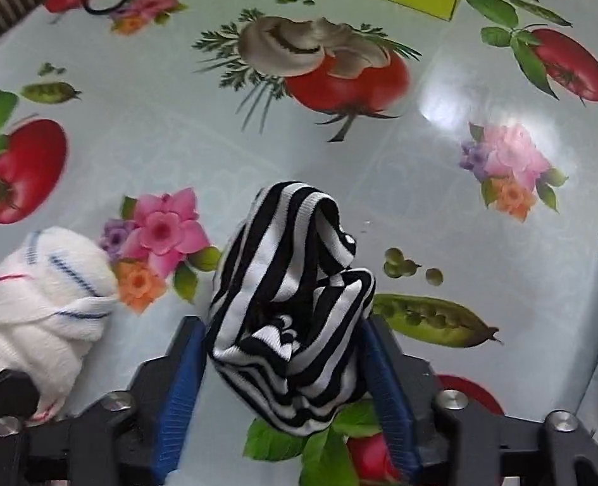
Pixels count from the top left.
[request] Tell which is farther away: pixel column 422, row 406 or pixel column 452, row 269.
[reply] Pixel column 452, row 269.
[request] Which of pixel column 7, row 25 and pixel column 307, row 45 is at the greater distance from the camera?
[reply] Pixel column 7, row 25.
[request] If you measured from the camera, how much farther would pixel column 13, row 77 be than pixel column 150, row 355? A rough figure will do. Write numbers in words.
[reply] Sixty-one millimetres.
[request] What's the distance from my viewpoint to pixel column 379, row 114? A rough figure will do. Write numbers in words.
[reply] One hundred seventy-seven millimetres.
[request] How far is pixel column 379, row 114 located from pixel column 422, row 406? A rough figure will do. Write numbers in words.
[reply] One hundred forty millimetres.
